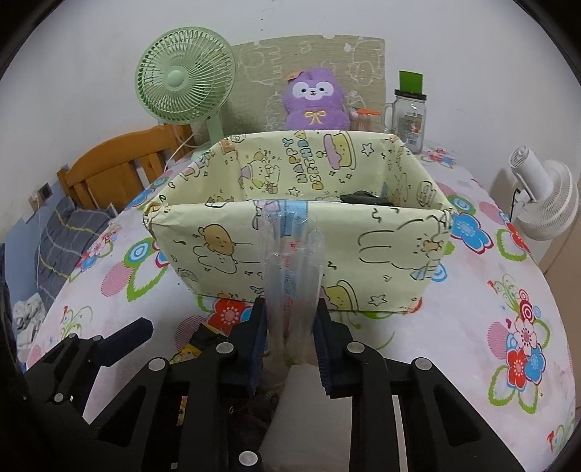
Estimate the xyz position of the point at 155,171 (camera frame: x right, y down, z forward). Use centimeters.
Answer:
(-46.7, -26.9, 64.9)

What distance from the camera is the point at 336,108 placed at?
1.317ft

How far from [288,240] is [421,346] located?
129 mm

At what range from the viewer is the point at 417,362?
64 mm

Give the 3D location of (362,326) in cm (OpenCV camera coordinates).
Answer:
(5.7, 6.0, 15.8)

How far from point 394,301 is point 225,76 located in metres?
0.435

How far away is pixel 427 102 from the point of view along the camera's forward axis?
0.415 m

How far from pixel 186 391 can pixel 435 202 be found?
0.154 m

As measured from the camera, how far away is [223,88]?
0.328m

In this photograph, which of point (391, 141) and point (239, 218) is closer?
point (239, 218)

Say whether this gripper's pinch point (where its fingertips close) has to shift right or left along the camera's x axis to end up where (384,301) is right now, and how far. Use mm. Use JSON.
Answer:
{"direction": "right", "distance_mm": 67}

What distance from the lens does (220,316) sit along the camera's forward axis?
178 mm

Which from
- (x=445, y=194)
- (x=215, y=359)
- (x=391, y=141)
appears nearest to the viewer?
(x=215, y=359)

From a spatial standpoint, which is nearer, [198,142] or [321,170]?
[321,170]

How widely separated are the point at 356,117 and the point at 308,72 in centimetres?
16.1

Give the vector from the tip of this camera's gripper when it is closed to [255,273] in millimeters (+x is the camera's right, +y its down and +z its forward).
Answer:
(-23, -20, 16)

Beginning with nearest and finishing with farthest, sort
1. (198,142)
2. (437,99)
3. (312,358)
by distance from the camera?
(312,358), (437,99), (198,142)

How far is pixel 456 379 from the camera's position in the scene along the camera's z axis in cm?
10.8

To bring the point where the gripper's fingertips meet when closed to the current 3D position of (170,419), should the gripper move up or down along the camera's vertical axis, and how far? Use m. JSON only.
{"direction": "down", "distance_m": 0.021}

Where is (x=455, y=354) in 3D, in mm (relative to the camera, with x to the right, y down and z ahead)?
(130, 82, 123)

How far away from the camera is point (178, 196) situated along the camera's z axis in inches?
6.25

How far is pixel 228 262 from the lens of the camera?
0.462 feet

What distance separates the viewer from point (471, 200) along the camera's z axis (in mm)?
265

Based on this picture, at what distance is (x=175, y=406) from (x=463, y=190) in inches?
17.26

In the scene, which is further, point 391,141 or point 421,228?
point 391,141

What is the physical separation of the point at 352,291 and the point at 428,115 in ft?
1.939

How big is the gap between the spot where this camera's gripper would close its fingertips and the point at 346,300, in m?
0.046
